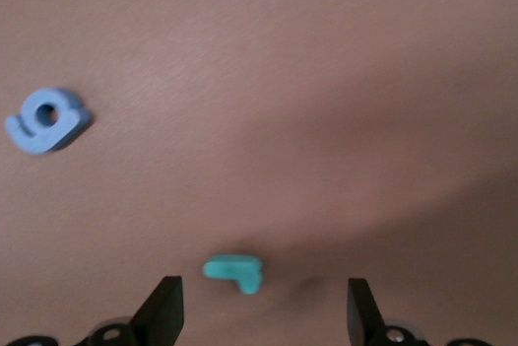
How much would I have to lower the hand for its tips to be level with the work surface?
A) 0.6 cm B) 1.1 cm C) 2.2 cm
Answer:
C) 2.2 cm
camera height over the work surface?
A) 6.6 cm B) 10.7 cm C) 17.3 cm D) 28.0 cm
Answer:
C) 17.3 cm
